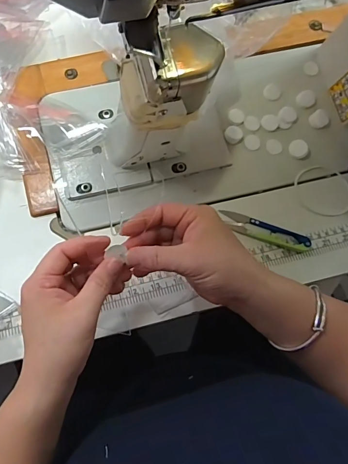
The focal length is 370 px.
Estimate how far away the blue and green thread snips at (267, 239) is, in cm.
42.0
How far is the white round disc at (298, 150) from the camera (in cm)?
45.1
